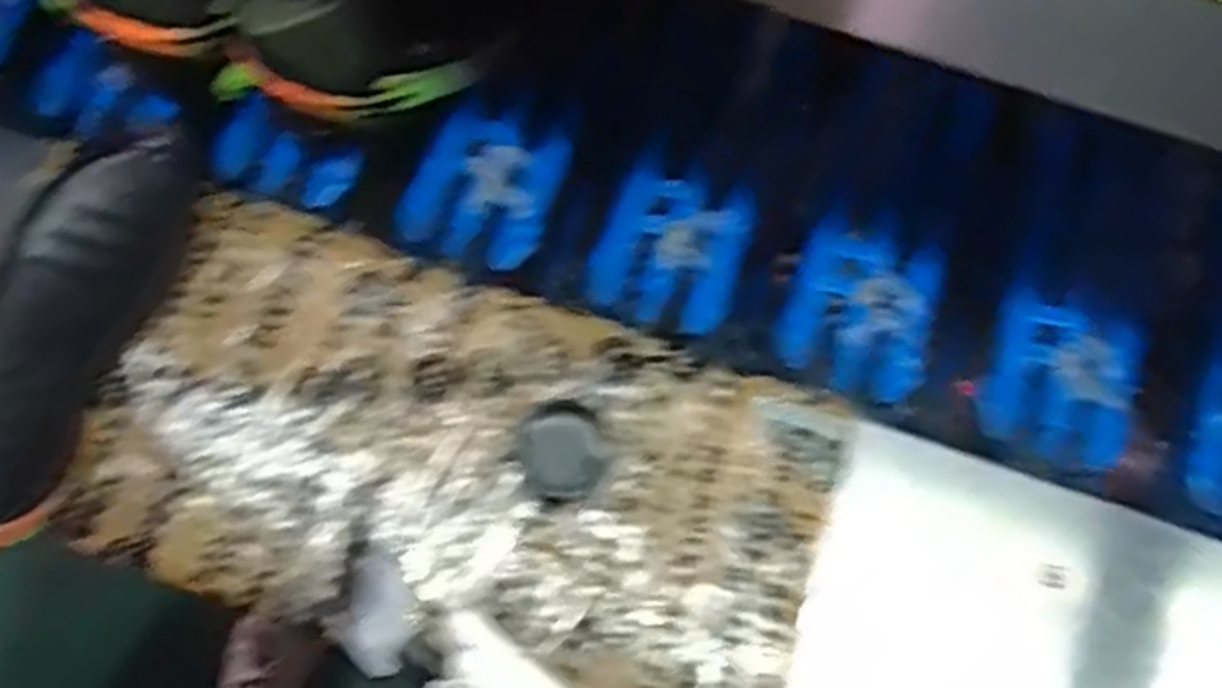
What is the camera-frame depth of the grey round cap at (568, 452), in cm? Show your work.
Edges: (561, 401), (561, 502)
Real size parallel to the image plane: about 6.3 cm
Apparent size = 502 - 401 = 101 px
Focal length: about 1110 px
Depth = focal length * real size / apparent size = 1110 * 6.3 / 101 = 69.2 cm
